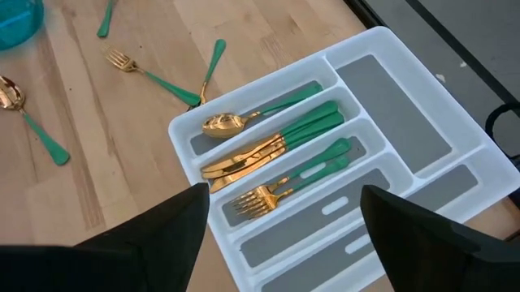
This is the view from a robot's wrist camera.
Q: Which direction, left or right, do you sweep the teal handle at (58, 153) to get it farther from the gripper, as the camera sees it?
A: left
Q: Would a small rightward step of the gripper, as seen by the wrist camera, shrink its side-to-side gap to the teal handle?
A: no
